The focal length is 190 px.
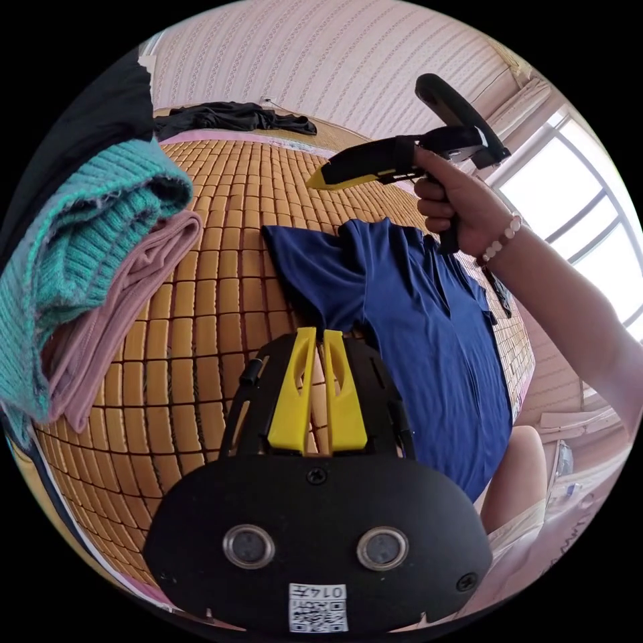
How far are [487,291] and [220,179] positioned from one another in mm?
919

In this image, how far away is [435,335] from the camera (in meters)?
0.30

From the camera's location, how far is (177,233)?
0.512 ft

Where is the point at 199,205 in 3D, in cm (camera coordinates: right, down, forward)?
(-18.9, -18.7, 21.1)

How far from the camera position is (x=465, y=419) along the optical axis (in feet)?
0.86

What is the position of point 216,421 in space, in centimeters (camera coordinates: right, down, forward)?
(-9.7, 8.3, 14.0)

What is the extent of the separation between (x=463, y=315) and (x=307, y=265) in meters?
0.39

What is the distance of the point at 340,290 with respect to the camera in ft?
0.81

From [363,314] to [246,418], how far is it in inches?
8.19

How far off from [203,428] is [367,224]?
406 millimetres

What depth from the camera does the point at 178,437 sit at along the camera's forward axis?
0.12 meters

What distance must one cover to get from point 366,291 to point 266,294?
0.454ft

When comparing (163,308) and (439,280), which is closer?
(163,308)

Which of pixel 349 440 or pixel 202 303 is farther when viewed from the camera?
pixel 202 303

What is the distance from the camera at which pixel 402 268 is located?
0.34 meters

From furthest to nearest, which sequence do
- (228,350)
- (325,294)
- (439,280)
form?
1. (439,280)
2. (325,294)
3. (228,350)

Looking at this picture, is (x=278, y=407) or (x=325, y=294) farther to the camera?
(x=325, y=294)

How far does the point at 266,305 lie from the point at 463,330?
1.334ft

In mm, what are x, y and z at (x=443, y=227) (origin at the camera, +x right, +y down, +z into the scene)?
(119, -102, 151)

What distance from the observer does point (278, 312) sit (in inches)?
8.07

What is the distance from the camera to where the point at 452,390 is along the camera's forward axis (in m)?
0.27

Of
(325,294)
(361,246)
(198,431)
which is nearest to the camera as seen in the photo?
(198,431)

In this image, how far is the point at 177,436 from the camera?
0.390 ft
